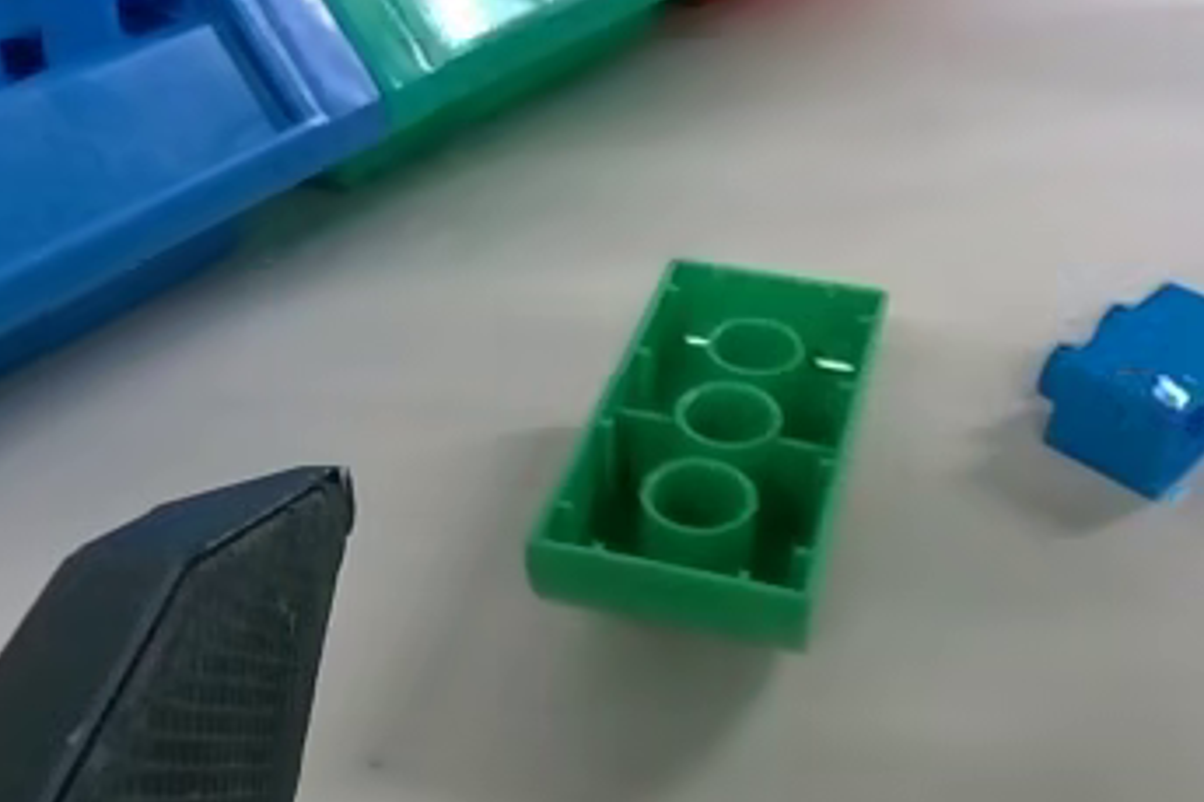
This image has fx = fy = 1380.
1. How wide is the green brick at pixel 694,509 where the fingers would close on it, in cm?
Approx. 3.1 centimetres
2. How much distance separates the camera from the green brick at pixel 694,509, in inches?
Approx. 6.3 inches
